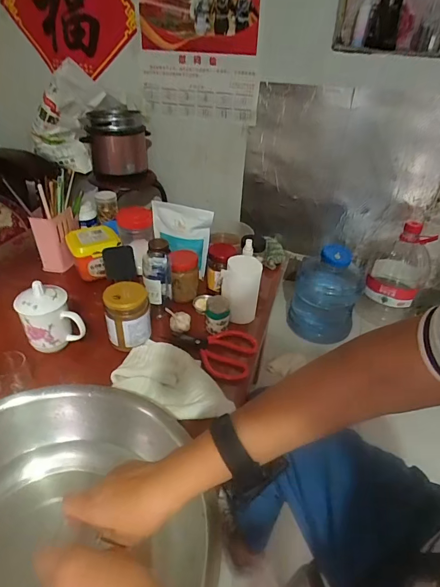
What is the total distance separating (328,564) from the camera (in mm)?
438

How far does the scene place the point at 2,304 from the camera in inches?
32.35

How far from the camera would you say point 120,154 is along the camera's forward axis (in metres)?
1.447

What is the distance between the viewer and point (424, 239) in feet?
4.410

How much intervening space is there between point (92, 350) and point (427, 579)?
0.584 m

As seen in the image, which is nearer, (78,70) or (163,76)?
(78,70)

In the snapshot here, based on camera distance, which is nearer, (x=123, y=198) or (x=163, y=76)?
(x=163, y=76)

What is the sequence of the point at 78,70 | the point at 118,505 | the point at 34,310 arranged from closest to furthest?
the point at 118,505, the point at 34,310, the point at 78,70

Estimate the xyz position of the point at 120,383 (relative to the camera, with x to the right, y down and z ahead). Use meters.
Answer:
(-0.162, 0.146, 0.607)

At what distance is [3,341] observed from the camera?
29.40 inches

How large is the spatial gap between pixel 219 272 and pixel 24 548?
571 mm

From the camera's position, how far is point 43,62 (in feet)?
4.973

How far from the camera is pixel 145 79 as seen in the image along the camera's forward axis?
145.2 centimetres

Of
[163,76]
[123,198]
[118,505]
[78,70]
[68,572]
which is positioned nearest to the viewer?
[68,572]

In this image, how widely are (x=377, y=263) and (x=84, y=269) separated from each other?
1.173m

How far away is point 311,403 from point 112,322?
439 millimetres

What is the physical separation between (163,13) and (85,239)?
0.920 m

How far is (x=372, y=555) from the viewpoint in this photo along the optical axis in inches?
16.92

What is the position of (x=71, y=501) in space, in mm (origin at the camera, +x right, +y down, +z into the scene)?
(-149, 209, 374)

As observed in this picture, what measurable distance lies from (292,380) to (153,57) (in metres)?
1.495

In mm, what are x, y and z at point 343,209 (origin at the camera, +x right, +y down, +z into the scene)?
(522, -357, 1570)

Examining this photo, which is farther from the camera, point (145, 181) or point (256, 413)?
point (145, 181)

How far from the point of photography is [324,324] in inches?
56.20
